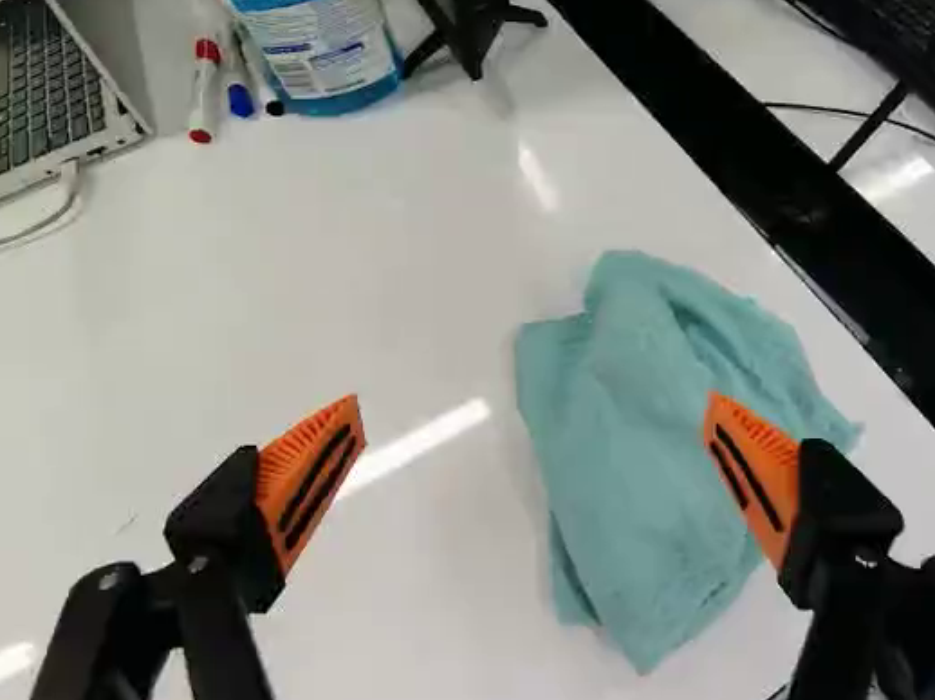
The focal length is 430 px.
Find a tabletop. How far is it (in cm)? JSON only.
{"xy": [354, 257], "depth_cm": 32.9}
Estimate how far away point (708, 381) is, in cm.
22.8
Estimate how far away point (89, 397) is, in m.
0.287
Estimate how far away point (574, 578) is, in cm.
24.2
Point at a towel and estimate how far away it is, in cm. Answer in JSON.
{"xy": [661, 459], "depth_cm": 22.9}
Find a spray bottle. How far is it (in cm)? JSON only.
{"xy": [311, 15], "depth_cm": 30.7}
